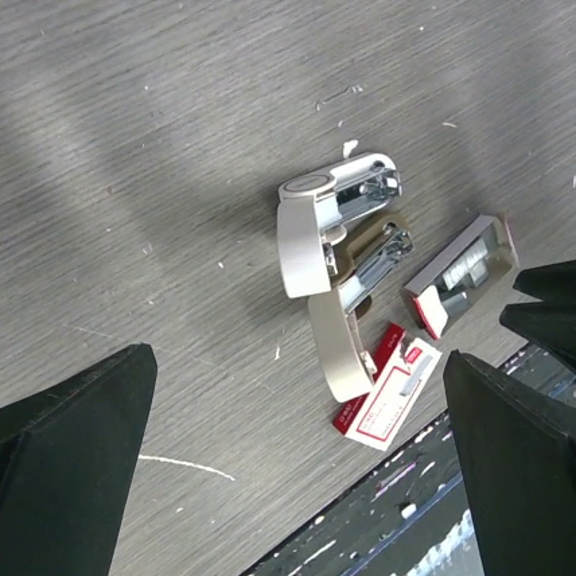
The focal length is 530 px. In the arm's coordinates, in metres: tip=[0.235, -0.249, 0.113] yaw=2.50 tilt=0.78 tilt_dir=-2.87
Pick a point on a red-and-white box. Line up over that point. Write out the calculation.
Red-and-white box: pixel (369, 419)
Spot straight below the gripper: (184, 278)
Gap right in the image ~ 0.098 m
Gap up in the image ~ -0.091 m
Image right, in the arm's axes = (cos(yaw), sin(yaw)) = (cos(2.50), sin(2.50)) = (-0.801, 0.598)
Image up, in the arm's axes = (-sin(yaw), cos(yaw)) = (-0.598, -0.801)
Move = gap right * image right + gap up * image up = 0.098 * (-0.801, 0.598) + (-0.091) * (-0.598, -0.801) = (-0.024, 0.131) m
New position = tip + move = (0.235, -0.249) + (-0.024, 0.131) = (0.211, -0.118) m
Distance to move = sqrt((-0.024)**2 + 0.131**2) = 0.133 m
Lined up to begin with (within 0.02 m)? 0.133 >= 0.02, so no
